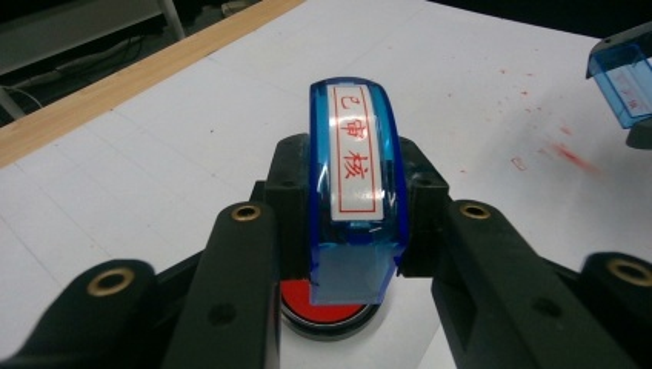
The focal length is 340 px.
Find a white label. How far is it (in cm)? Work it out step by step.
Location: (355, 185)
Edge pixels: (330, 153), (377, 151)
Size in the image = √((377 - 330)² + (153 - 151)²) = 47 px
Actual size ≈ 1.1 cm
Distance from the camera = focal length × actual size / size in the image = 340 × 1.1 / 47 = 8.0 cm
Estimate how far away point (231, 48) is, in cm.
39.8
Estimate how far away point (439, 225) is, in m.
0.082
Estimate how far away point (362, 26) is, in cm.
42.3
